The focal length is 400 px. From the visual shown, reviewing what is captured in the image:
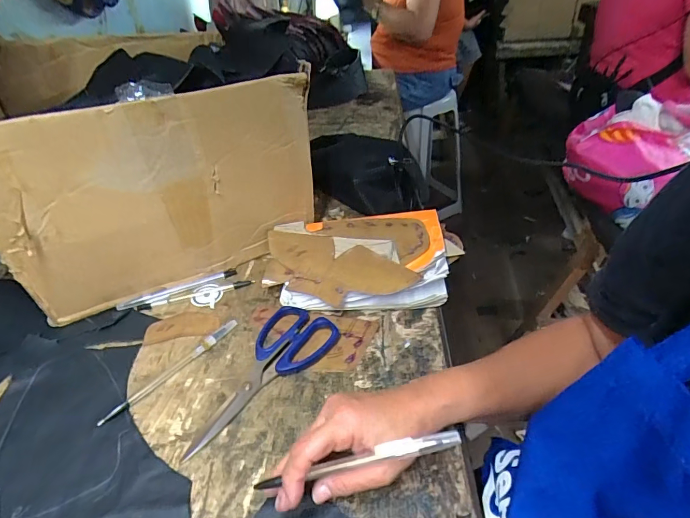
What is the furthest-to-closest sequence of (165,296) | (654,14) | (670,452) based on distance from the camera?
(654,14), (165,296), (670,452)

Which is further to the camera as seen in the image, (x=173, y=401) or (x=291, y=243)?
(x=291, y=243)

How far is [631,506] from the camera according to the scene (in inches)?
8.50

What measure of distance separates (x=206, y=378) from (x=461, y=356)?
1.19m

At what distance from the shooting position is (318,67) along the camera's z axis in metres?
1.04

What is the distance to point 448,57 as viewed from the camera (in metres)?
1.43

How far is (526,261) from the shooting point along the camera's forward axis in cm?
166.1

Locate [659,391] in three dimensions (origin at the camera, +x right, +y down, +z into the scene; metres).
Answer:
(0.171, 0.072, 0.217)

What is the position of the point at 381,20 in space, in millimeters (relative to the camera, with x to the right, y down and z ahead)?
(121, -788, 1327)

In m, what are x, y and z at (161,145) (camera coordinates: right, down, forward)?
(-0.185, -0.114, 0.403)

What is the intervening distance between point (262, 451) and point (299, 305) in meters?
0.17

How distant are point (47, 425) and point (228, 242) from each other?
26.0cm

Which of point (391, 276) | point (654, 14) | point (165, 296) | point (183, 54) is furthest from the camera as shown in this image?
point (654, 14)

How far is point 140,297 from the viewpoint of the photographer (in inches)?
19.65

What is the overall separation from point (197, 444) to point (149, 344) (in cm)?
14.6

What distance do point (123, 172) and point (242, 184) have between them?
0.418ft

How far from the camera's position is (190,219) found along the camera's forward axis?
460 millimetres

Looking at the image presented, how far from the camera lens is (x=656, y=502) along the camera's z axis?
204 mm

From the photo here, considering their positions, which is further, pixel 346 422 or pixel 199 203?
pixel 199 203

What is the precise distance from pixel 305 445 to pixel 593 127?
105.1 cm

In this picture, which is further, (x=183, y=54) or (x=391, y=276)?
(x=183, y=54)

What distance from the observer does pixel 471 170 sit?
6.101 ft

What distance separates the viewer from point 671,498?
7.76 inches
